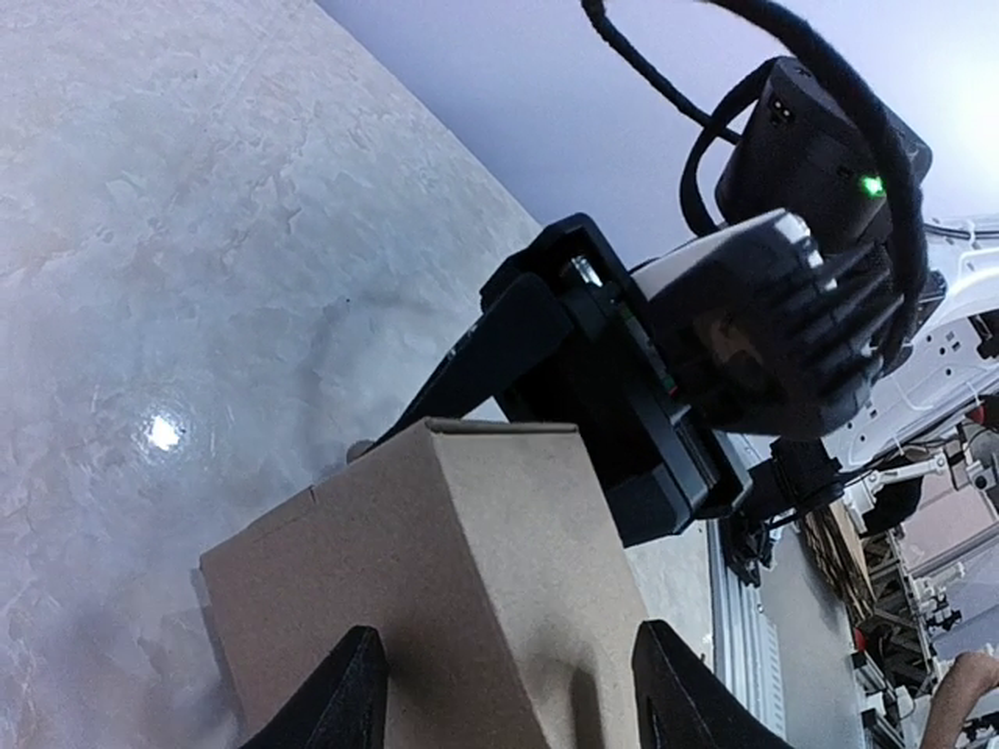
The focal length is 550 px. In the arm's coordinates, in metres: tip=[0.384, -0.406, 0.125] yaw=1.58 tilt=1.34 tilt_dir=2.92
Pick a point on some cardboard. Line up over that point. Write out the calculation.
Cardboard: pixel (465, 542)
Where the gripper would land: (508, 648)
Gap right in the image ≈ -0.017 m
Gap up in the image ≈ 0.014 m
Image right, in the arm's axes = (cos(yaw), sin(yaw)) = (cos(1.58), sin(1.58)) = (-0.009, 1.000)
Image up, in the arm's axes = (-sin(yaw), cos(yaw)) = (-1.000, -0.009)
Move = gap right · image right + gap up · image up = -0.017 · (-0.009, 1.000) + 0.014 · (-1.000, -0.009) = (-0.014, -0.017) m
Goal = tip + move = (0.384, -0.406) + (-0.014, -0.017) = (0.370, -0.423) m
Length of the move = √((-0.014)² + (-0.017)²) = 0.022 m
Already lined up (within 0.02 m)? 0.022 ≥ 0.02, so no
